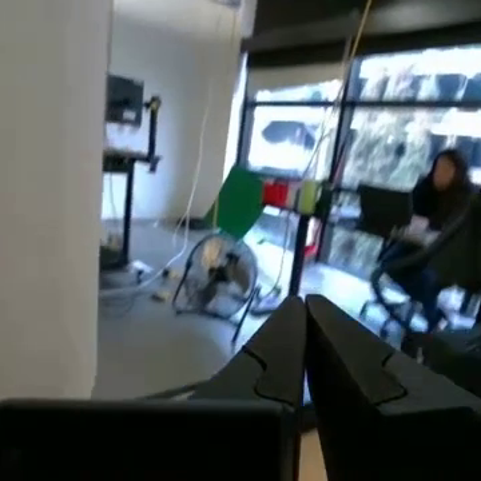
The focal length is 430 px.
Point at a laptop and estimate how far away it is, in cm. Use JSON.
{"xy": [386, 205], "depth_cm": 253.3}
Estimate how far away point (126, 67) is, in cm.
415.3
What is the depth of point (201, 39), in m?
4.413
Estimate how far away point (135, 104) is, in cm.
318.9
